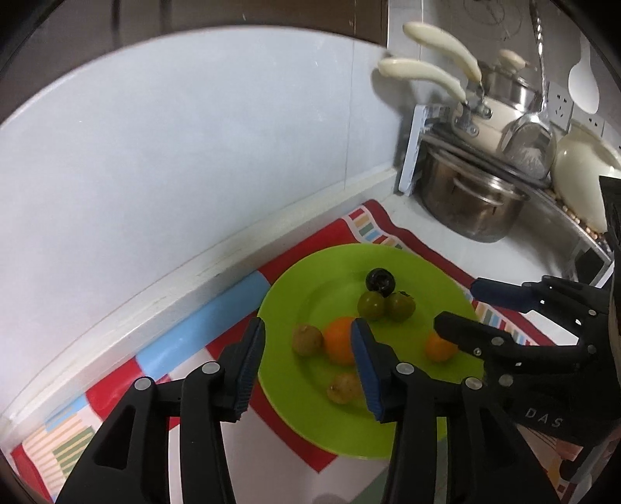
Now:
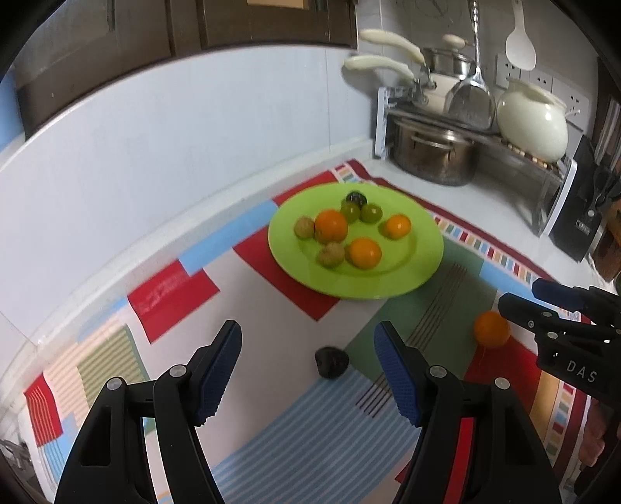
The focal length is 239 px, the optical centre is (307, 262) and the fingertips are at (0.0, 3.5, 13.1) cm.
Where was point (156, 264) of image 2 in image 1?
[109, 363]
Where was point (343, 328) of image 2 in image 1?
[347, 482]
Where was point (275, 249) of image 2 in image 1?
[263, 371]
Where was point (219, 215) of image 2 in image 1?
[189, 296]
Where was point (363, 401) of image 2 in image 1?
out of view
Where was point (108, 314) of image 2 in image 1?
[69, 410]
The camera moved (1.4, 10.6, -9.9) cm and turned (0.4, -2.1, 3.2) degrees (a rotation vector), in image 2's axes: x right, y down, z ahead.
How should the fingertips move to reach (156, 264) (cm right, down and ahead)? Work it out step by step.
Match in image 1: (109, 363)
Lens distortion: too large to triangulate
Depth by eye ≈ 25.7 cm
Right of the camera ≈ -19.1 cm
Down from the camera ≈ 0.2 cm
From the fingertips = (right, down, depth) - fingertips = (-19.1, 0.2, 25.7) - (0.0, 3.5, 13.1) = (-19.1, -3.3, 12.6) cm
Between the fingers? no
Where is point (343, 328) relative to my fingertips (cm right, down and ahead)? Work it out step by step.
Match in image 1: (347, 482)
Lens distortion: too large to triangulate
Depth by eye ≈ 21.9 cm
Right of the camera ≈ 3.4 cm
Down from the camera ≈ 6.3 cm
From the fingertips = (right, down, depth) - fingertips = (3.4, 6.3, 21.9) - (0.0, 3.5, 13.1) = (3.4, 2.8, 8.8) cm
Between the fingers? no
